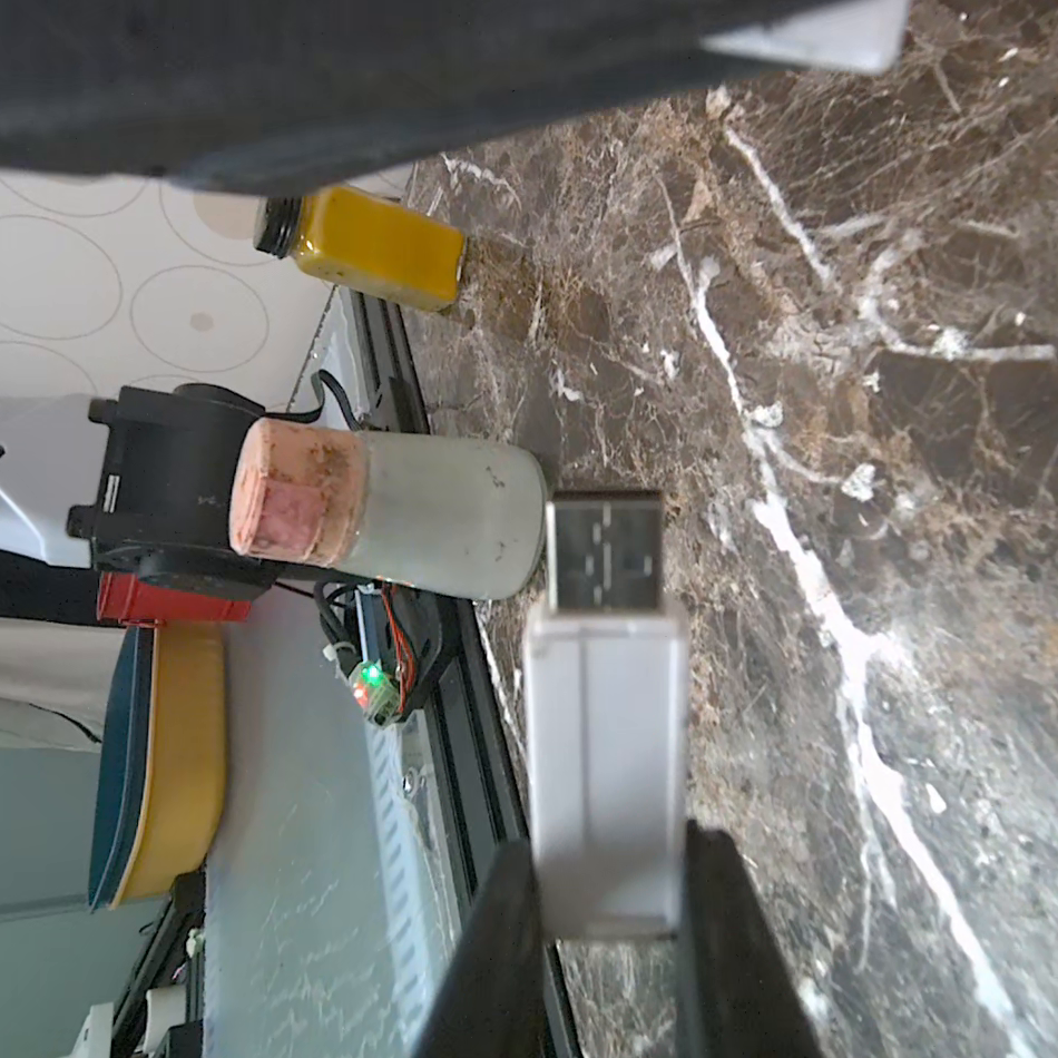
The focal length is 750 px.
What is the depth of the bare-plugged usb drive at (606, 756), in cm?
8.4
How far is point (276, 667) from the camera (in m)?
0.598
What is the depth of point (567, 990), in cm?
25.9
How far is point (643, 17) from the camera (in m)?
0.056
